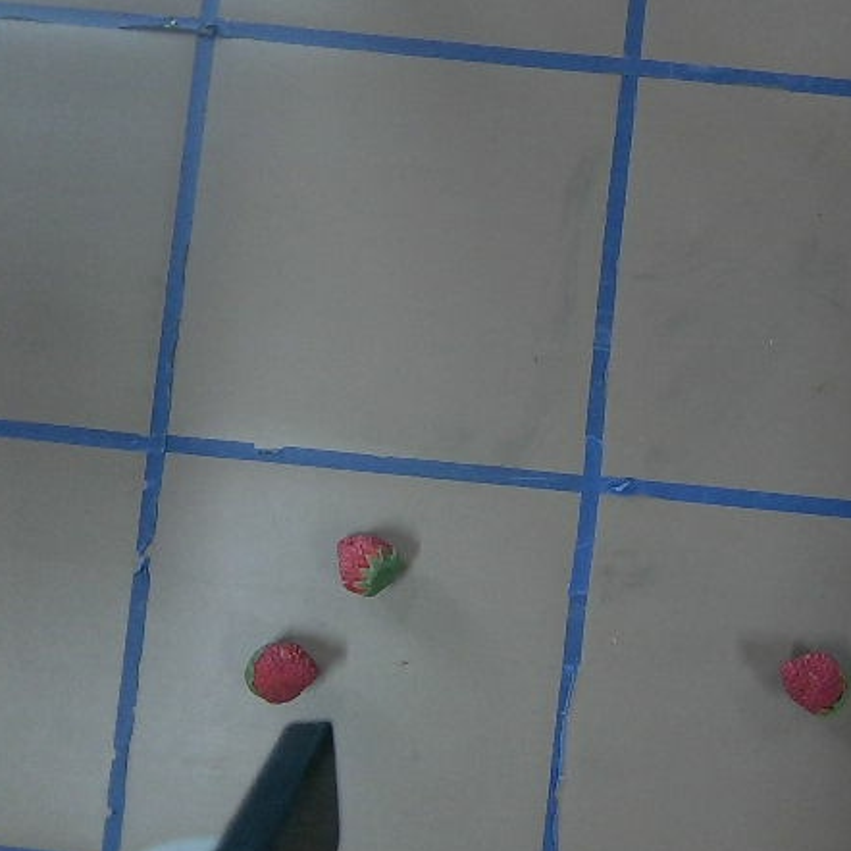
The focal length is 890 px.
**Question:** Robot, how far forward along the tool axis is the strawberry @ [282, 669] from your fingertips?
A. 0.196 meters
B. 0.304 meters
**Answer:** B

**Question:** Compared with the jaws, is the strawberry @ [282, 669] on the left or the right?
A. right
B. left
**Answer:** B

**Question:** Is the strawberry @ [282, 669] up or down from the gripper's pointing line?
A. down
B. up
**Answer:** A

